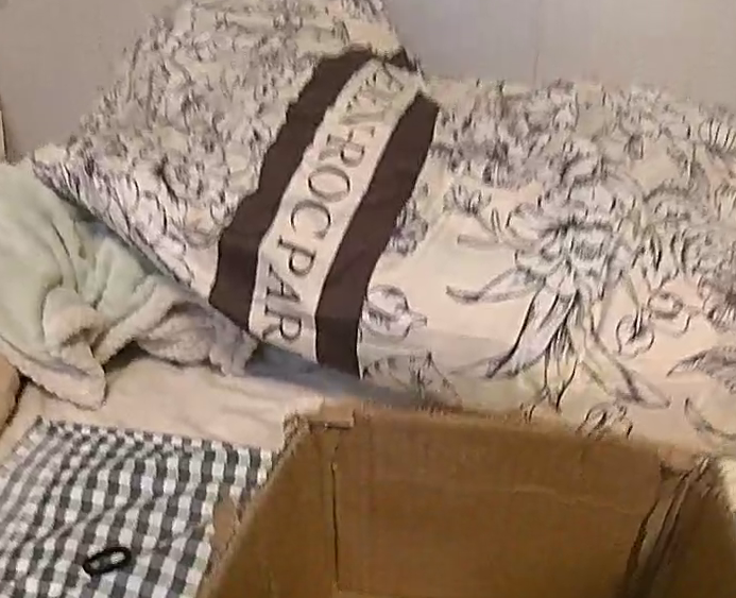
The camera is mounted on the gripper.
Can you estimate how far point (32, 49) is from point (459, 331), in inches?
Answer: 53.8 in
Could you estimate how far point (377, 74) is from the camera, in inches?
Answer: 24.6 in
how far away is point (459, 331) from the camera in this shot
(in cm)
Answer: 51.2 cm
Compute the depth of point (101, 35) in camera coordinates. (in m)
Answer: 1.309 m
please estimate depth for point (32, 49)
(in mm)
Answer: 1351 mm
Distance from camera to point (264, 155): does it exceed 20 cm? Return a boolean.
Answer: true
